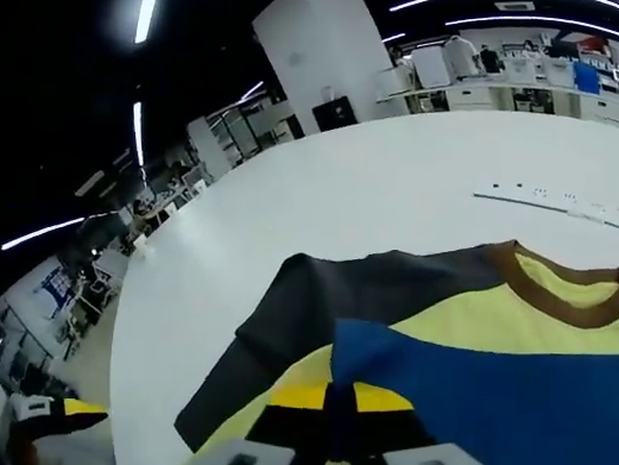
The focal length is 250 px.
What is the true 3D distance from the round white worktop at [417, 187] to point [295, 283]? Roughly is fine.
22 cm
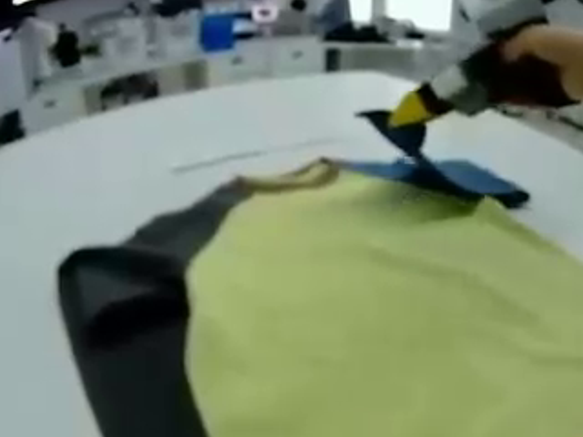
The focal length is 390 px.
What is the true 3D distance from point [398, 95] to point [93, 2]? Roughly is fine.
609 cm
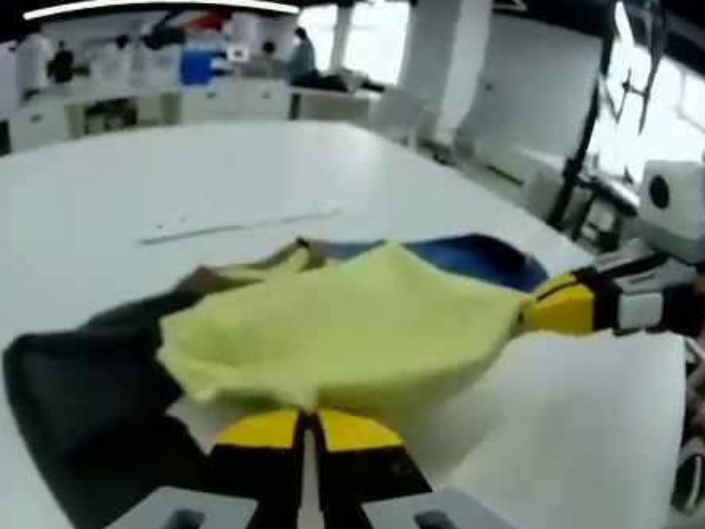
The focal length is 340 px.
What is the true 3D distance from the yellow-green garment at [340, 340] to point [505, 21]? Roughly is fine.
538 cm
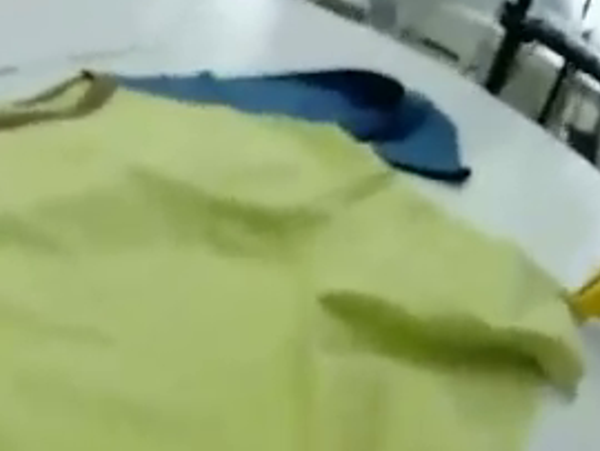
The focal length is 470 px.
What is the true 3D distance from the pale yellow fabric garment at [203, 287] to point [536, 229]? Roughly is fine.
29 cm
